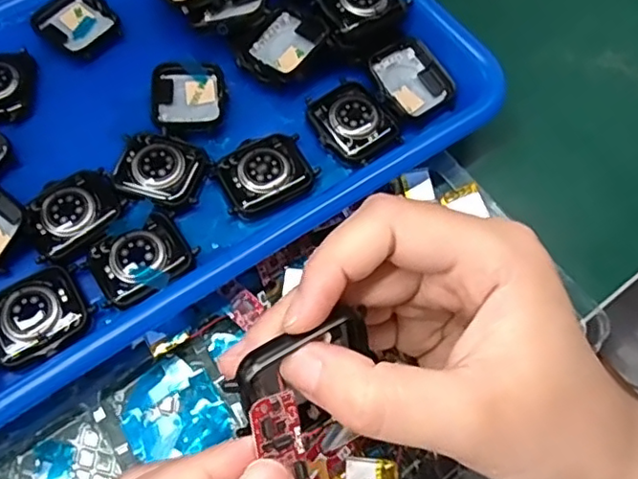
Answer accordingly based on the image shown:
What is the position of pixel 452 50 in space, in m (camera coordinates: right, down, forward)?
(0.069, -0.098, 0.312)

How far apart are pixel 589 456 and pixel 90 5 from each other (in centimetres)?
32.1

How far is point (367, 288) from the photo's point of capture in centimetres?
18.6

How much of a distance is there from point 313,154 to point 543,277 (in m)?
0.150

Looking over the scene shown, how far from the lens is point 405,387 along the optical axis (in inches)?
6.40

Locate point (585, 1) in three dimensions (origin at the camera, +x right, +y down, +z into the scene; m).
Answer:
(0.187, -0.168, 0.429)

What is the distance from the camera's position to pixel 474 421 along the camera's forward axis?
0.164 metres

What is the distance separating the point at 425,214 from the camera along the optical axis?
0.171 meters

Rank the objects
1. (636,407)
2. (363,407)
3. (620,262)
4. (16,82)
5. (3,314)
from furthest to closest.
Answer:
(620,262)
(16,82)
(3,314)
(636,407)
(363,407)

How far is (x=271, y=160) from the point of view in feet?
0.939

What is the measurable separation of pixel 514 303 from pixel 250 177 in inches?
5.79

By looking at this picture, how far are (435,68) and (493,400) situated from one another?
0.669 ft

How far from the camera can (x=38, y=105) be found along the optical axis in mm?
300

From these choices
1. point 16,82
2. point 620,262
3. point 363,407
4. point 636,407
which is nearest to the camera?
point 363,407

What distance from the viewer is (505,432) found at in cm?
16.5

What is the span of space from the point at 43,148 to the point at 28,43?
69mm

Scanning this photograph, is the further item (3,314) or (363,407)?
(3,314)

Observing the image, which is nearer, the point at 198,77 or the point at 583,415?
the point at 583,415

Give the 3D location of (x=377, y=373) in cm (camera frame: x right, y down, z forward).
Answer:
(1.5, 3.5, 16.3)

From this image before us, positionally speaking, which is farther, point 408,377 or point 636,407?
point 636,407

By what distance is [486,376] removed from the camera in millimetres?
169

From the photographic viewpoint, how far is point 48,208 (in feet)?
0.879

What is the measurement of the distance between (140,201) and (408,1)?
0.176m
